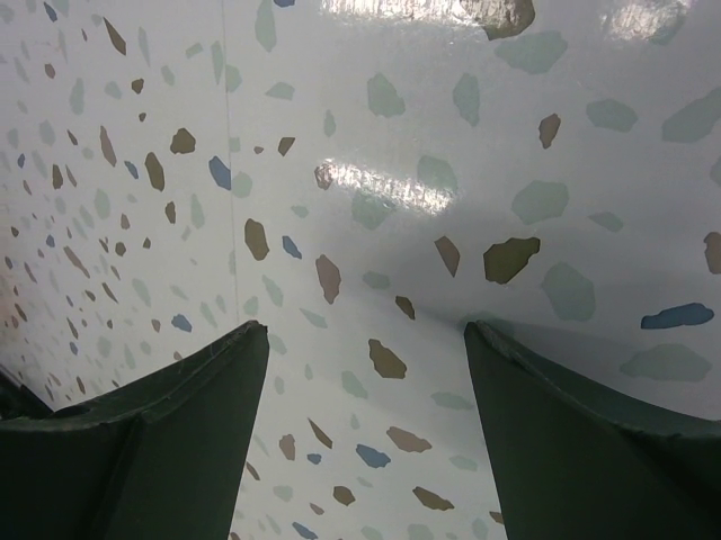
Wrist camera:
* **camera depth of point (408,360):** 17.2 cm
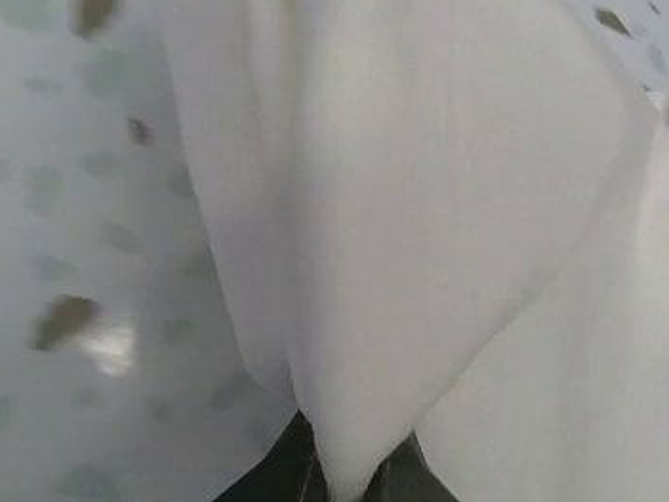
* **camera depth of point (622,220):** 26.8 cm
